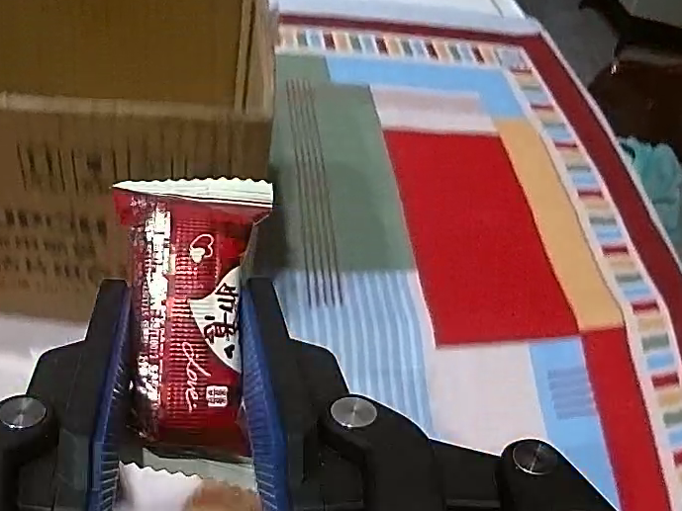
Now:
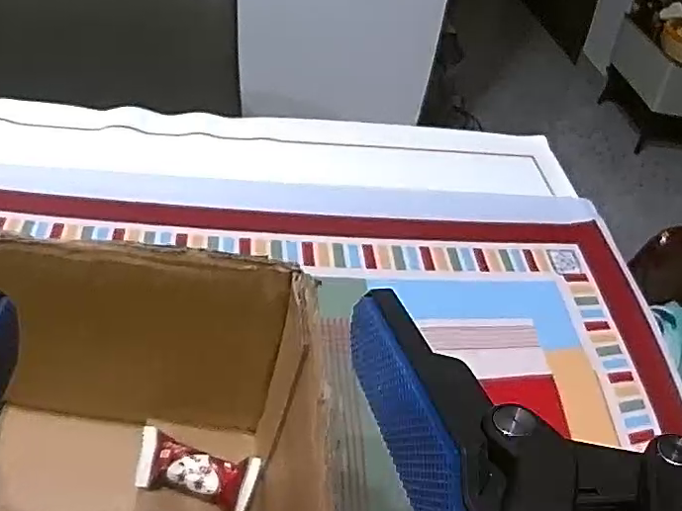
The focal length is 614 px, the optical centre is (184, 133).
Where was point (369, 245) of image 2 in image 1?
[330, 34]
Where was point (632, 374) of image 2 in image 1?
[576, 143]
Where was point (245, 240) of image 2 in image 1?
hidden
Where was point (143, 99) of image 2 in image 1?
out of view
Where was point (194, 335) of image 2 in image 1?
[169, 30]
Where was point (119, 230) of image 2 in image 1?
hidden
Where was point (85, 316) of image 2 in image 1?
[82, 19]
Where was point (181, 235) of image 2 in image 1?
hidden
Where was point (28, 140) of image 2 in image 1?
out of view
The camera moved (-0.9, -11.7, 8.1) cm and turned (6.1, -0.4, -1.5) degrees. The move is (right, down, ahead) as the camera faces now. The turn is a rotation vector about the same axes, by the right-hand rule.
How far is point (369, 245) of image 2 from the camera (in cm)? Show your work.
In image 1: (330, 34)
Lens distortion: too large to triangulate
Depth by eye: about 46.5 cm
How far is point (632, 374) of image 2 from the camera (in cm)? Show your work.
In image 1: (576, 143)
Lens distortion: too large to triangulate
Depth by eye: about 34.1 cm
